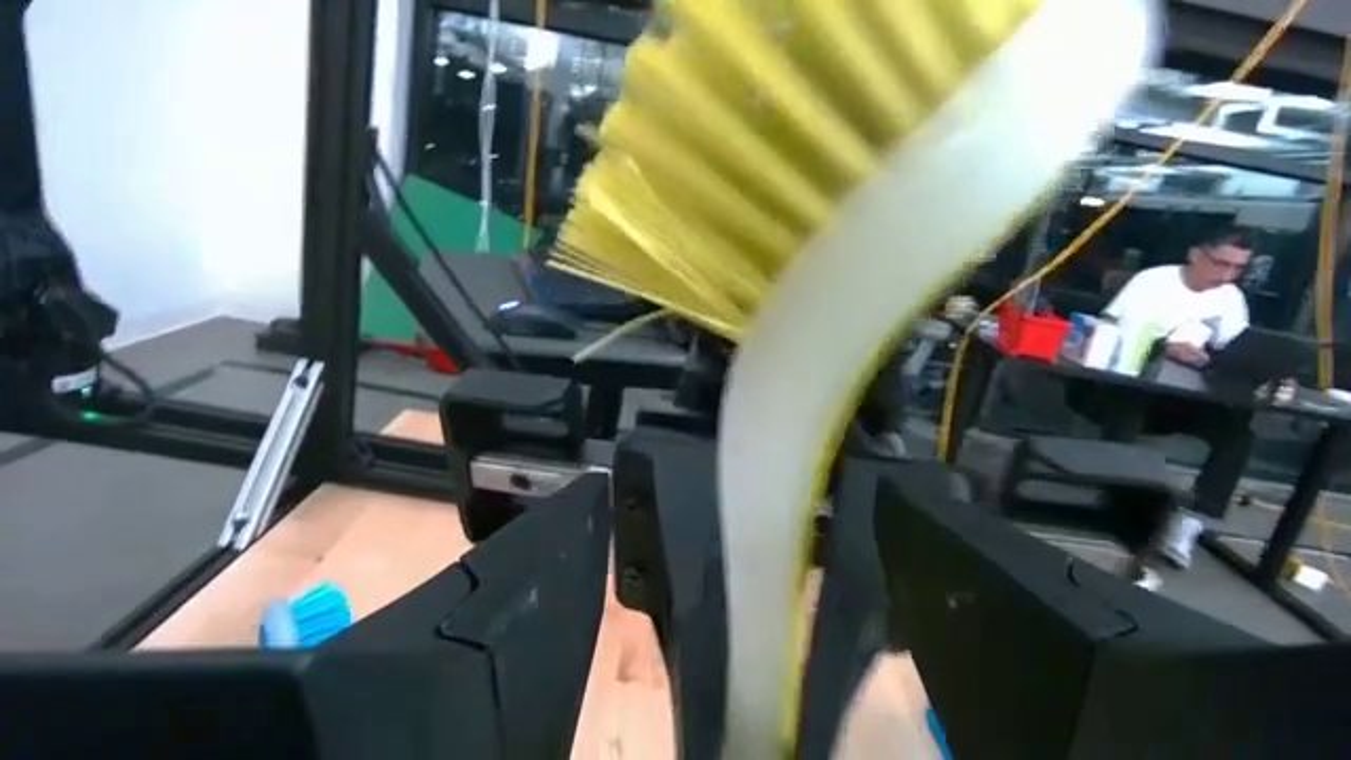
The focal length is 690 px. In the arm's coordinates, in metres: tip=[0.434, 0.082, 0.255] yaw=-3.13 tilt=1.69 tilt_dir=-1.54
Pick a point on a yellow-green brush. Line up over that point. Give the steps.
Yellow-green brush: pixel (845, 317)
Going straight down, the gripper lands at: (749, 518)
Gap right in the picture ≈ 0.006 m
Gap up in the picture ≈ -0.010 m (measured in the arm's xy plane; from this camera angle, the point appears above the landing spot)
Picture right, in the arm's axes = (cos(yaw), sin(yaw)) = (cos(-3.13), sin(-3.13)) = (-1.000, -0.012)
Picture up, in the arm's axes = (-sin(yaw), cos(yaw)) = (0.012, -1.000)
Move = gap right * picture right + gap up * picture up = 0.006 * (-1.000, -0.012) + (-0.010) * (0.012, -1.000) = (-0.006, 0.010) m
Goal = tip + move = (0.434, 0.082) + (-0.006, 0.010) = (0.428, 0.092) m
Length of the move = sqrt((-0.006)^2 + 0.010^2) = 0.012 m
Lined up before moving (within 0.02 m)? 0.012 < 0.02, so yes
